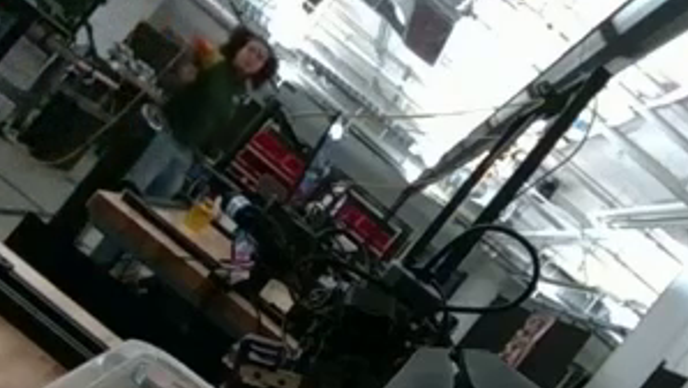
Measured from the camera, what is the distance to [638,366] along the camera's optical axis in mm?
4824

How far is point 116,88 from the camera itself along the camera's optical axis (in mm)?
5312

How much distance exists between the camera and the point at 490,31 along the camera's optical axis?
509.8cm

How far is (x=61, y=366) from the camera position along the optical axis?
725 millimetres

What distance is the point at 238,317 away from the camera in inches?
70.85

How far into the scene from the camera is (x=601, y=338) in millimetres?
5266

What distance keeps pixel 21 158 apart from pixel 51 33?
36.71 inches

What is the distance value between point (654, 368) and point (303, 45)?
3282 millimetres

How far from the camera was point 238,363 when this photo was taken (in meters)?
0.590

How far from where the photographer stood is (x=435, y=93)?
17.619 ft

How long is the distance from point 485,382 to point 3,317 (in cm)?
73.4

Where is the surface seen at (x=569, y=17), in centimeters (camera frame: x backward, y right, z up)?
(-456.8, 137.7, 106.6)

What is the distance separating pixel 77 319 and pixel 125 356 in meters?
0.500

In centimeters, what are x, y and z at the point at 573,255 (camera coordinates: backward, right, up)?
(-533.7, 167.9, -44.9)

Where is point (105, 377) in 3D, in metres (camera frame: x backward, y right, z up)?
(-0.362, -0.115, -0.089)

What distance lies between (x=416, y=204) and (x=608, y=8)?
220.8 centimetres

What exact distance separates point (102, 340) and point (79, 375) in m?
0.504

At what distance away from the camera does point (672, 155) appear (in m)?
4.899
